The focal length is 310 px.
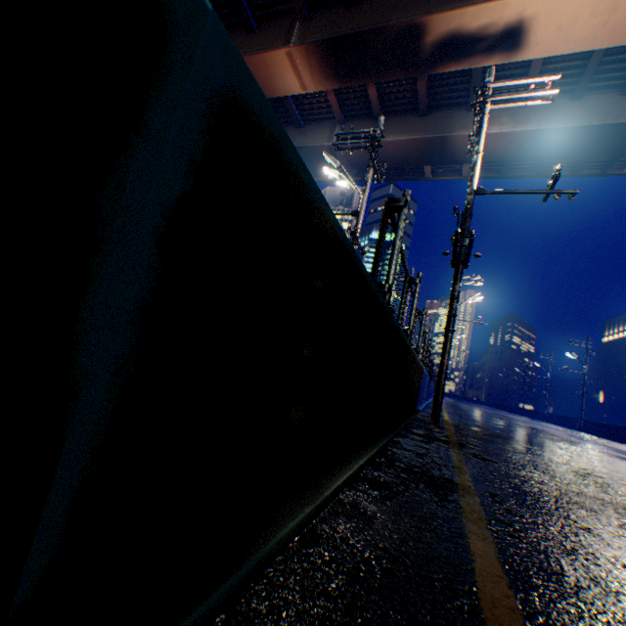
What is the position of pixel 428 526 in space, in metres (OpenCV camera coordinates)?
(0.60, 1.10, 1.61)

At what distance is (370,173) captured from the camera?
11.0 metres

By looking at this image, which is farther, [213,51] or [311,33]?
[311,33]

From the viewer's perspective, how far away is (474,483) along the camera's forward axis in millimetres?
2658

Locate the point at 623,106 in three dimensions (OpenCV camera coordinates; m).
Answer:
(12.43, -8.28, 12.53)

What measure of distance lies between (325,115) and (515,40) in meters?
9.48

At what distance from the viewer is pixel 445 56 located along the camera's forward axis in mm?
11422

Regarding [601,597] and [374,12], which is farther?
[374,12]

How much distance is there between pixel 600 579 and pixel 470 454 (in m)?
2.73

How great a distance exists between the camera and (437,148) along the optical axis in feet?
51.9

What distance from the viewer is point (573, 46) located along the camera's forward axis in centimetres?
1023

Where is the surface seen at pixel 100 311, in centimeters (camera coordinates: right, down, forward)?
(-37, 0, 54)

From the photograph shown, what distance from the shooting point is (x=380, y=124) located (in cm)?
1128

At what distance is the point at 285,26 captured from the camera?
42.1ft

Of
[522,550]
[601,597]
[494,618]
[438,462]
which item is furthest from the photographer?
[438,462]

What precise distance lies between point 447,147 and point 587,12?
650 cm

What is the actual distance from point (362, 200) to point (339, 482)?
34.2 ft

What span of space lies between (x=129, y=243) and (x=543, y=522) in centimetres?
283

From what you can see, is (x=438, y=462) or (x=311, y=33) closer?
(x=438, y=462)

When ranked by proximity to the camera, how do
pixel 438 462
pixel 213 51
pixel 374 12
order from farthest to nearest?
pixel 374 12, pixel 438 462, pixel 213 51

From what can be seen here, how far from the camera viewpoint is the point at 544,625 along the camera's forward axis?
1.05 meters

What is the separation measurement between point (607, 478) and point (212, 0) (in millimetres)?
19529

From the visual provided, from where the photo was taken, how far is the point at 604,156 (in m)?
14.0
